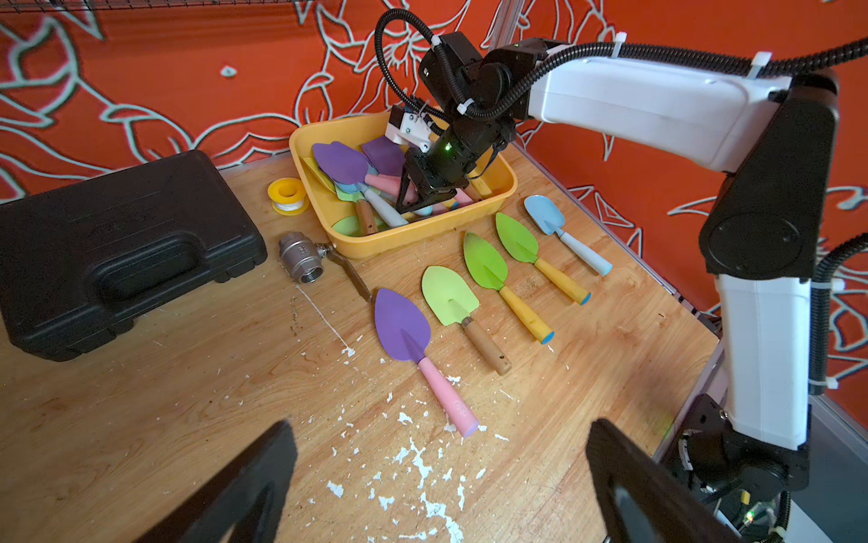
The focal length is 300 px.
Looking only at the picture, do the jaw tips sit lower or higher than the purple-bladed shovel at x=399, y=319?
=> lower
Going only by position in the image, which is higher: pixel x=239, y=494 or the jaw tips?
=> the jaw tips
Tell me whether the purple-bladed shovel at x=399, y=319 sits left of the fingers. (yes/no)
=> yes
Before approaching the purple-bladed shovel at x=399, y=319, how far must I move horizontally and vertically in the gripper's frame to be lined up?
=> left: 0.057 m / down: 0.176 m
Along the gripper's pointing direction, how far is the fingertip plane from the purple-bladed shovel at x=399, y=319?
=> 0.291 m
